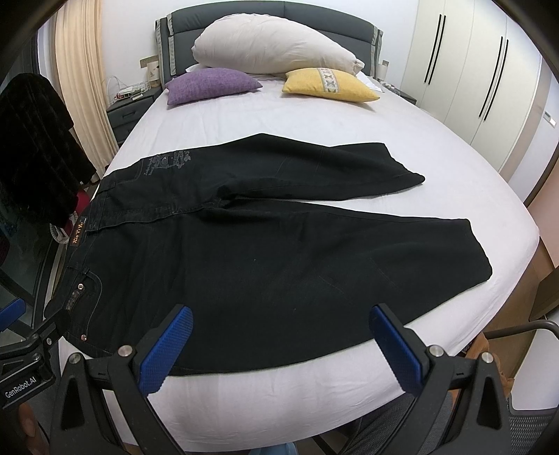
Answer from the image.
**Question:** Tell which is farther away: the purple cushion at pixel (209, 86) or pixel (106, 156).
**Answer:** pixel (106, 156)

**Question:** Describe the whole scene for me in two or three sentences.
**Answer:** A bedroom is seen through a wide, curved lens, with a black garment spread out across a bed covered in a white sheet. Pillows rest near a grey headboard, with a wardrobe to the right and a curtain to the left. Black gripper fingers with blue pads reach in from the bottom of the view.

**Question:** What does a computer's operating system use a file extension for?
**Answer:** To tell what type of file it is

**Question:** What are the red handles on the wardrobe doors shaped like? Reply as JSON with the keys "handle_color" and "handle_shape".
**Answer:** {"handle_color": "black, not red", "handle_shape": "long, thin vertical bars"}

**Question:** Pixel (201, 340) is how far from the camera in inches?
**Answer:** 8.3

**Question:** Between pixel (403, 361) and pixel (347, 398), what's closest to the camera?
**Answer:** pixel (403, 361)

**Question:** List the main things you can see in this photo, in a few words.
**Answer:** Bed, pillows, black garment, headboard, wardrobe, curtain, gripper

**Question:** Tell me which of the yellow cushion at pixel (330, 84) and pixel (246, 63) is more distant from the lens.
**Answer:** pixel (246, 63)

